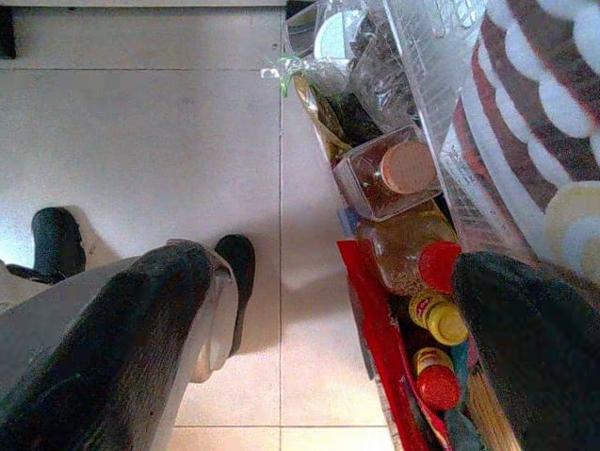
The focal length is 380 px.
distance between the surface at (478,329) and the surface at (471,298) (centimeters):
0.8
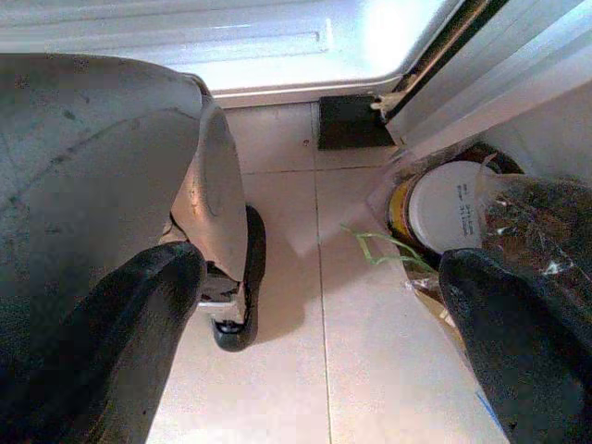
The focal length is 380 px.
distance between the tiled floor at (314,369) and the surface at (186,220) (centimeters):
44.0
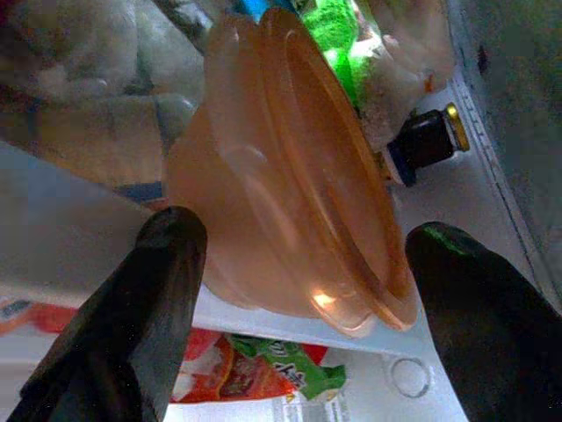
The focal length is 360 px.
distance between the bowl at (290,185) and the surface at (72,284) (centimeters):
5.4
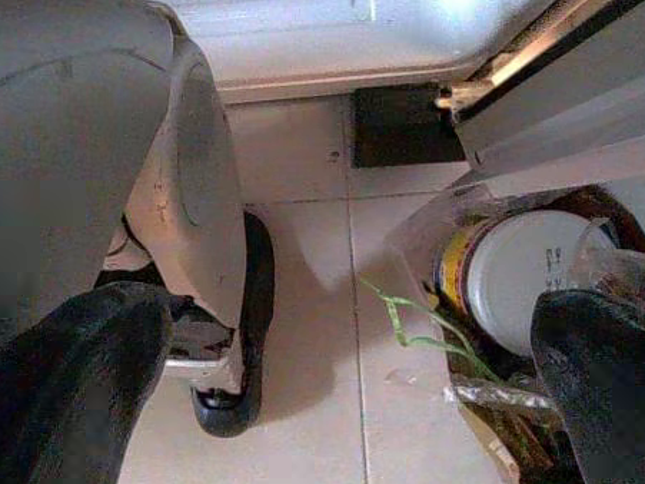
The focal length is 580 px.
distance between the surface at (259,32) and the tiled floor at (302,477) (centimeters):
40.3
